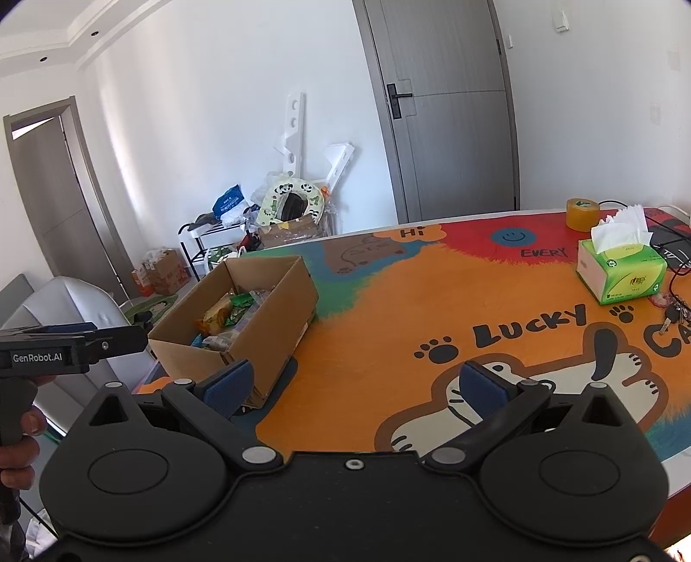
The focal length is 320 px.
camera range to the green tissue box at (622, 272)	0.33 meters
point (418, 214) camera distance	2.11 meters
the green tissue box at (622, 272)–point (539, 353) distance	0.17 meters
distance between point (418, 214) and point (241, 116)	1.38 meters
which farther point (557, 325) vs point (241, 116)	point (241, 116)
